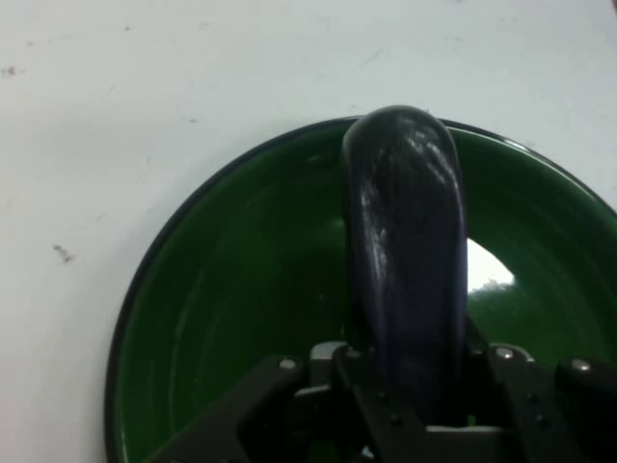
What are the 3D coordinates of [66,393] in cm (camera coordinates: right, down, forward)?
(-9.8, 6.6, 23.8)

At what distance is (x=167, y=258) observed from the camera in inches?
9.09

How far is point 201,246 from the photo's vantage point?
23.9cm

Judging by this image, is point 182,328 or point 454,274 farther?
point 182,328

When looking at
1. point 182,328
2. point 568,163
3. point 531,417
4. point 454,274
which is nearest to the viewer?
point 531,417

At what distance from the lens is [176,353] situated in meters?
0.23

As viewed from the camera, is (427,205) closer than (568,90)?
Yes

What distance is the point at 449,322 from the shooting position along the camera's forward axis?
0.16 metres

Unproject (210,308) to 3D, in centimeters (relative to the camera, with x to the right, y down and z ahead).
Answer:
(-4.0, 3.2, 23.9)

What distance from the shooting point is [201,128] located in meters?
0.29

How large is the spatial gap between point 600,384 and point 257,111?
0.21 metres

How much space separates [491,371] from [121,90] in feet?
0.77

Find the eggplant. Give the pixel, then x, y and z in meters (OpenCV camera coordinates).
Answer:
(410,250), at (0.027, 0.005, 0.158)

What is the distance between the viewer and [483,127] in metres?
0.29

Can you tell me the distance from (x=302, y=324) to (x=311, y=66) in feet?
0.46

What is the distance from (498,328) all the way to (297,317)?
8.7cm

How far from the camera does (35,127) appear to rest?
11.09 inches

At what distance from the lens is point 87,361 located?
9.55 inches
